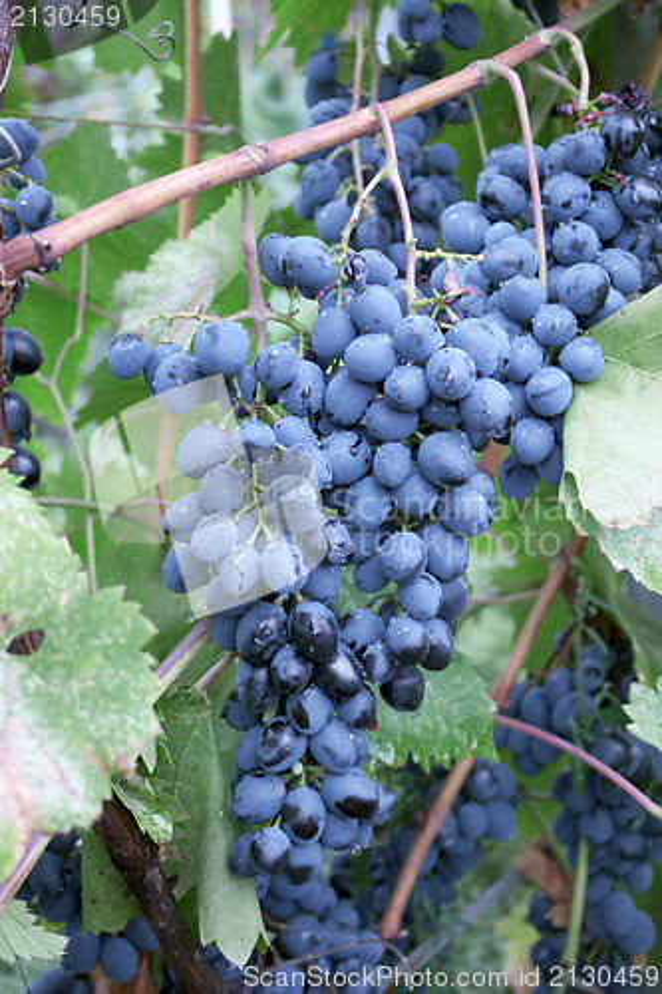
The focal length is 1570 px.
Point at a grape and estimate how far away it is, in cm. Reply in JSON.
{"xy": [179, 382], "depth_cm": 41.7}
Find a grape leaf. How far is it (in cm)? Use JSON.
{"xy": [205, 829], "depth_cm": 44.5}
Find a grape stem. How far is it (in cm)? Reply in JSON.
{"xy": [464, 766], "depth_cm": 59.1}
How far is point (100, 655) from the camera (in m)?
0.371
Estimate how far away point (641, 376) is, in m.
0.448
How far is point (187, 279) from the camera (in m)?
0.524
